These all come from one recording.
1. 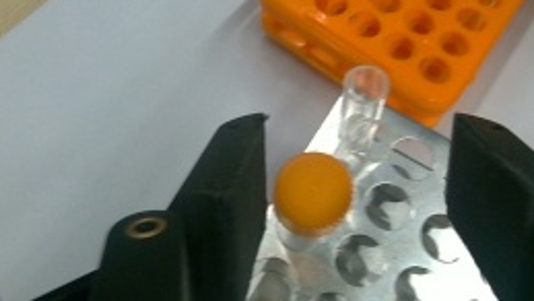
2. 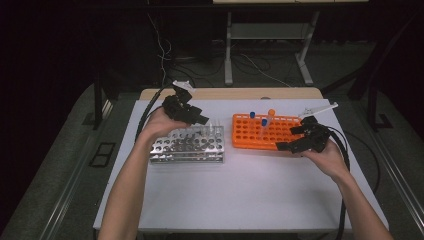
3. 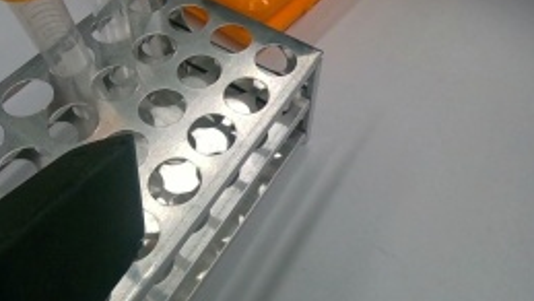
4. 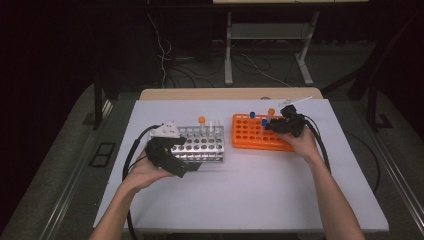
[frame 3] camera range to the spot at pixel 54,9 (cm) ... 16
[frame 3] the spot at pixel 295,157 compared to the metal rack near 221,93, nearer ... metal rack near 221,93
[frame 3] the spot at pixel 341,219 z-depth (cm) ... 24
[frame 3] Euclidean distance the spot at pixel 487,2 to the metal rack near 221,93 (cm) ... 26
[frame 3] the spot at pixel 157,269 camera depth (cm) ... 15
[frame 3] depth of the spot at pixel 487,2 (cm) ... 33
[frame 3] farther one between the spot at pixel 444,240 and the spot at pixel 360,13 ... spot at pixel 360,13
